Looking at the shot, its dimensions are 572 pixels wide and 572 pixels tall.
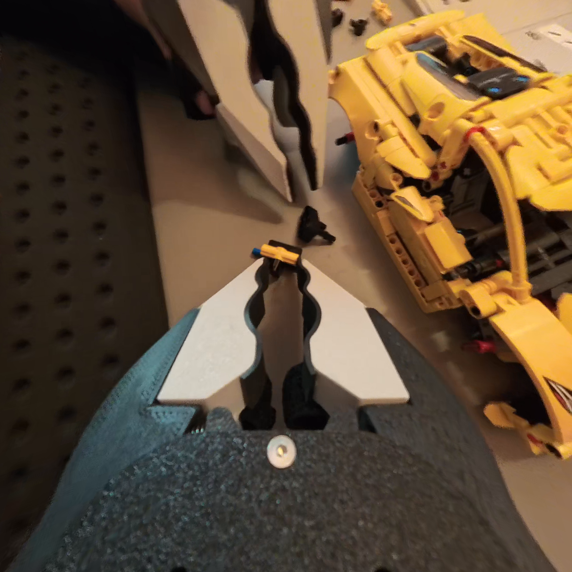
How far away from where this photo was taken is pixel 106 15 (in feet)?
0.637

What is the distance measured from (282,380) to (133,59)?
30.4cm

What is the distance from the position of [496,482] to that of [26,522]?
192 millimetres

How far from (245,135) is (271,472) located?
0.148 metres

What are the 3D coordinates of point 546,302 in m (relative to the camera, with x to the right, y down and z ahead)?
(0.126, 0.008, 0.116)

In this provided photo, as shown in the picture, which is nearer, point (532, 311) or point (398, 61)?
point (532, 311)

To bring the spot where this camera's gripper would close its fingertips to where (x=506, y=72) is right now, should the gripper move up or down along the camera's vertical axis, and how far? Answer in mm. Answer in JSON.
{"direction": "up", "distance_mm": 92}

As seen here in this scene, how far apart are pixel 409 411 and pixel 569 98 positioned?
164 millimetres

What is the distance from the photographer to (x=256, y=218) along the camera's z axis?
175mm

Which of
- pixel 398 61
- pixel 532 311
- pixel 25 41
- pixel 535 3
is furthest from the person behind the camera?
pixel 535 3

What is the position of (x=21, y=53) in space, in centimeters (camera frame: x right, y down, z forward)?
(-21.2, -18.6, 19.2)

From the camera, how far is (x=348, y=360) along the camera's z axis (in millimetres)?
73

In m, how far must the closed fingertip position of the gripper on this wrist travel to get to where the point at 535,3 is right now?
0.333

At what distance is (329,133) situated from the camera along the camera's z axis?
192 millimetres

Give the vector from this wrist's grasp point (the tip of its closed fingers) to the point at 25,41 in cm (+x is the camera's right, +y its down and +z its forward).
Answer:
(-21.1, -18.4, 4.3)

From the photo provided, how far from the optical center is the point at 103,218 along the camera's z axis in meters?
0.156

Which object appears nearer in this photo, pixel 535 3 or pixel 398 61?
pixel 398 61

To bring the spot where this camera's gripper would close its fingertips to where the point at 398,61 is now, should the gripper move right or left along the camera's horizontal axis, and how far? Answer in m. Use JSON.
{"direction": "right", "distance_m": 0.066}

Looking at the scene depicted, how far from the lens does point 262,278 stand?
0.120m

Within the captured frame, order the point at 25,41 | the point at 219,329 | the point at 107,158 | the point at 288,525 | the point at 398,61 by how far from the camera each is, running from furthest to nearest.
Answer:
the point at 25,41
the point at 107,158
the point at 398,61
the point at 219,329
the point at 288,525

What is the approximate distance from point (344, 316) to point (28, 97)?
279 mm

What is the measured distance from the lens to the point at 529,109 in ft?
0.358

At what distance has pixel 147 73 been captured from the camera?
21.3 centimetres

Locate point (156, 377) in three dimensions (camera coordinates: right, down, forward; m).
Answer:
(-0.037, 0.026, 0.069)

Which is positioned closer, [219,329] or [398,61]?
[219,329]

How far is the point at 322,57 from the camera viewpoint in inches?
5.20

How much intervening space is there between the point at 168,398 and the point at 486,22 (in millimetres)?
265
